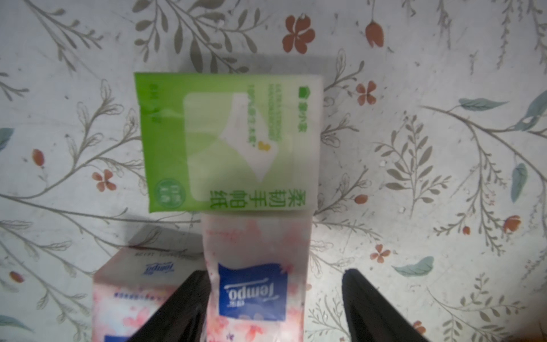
Judging by the picture, is the green packet at pixel column 232, row 130 right of the gripper or left of it?
left
As the camera sees it, how much left or right, up or down, and forward or back does the green packet at pixel column 232, row 130 need to travel to get to the pink-white packet at pixel column 257, row 248? Give it in cm.
right 0.9, down 4.7 and forward 1.1
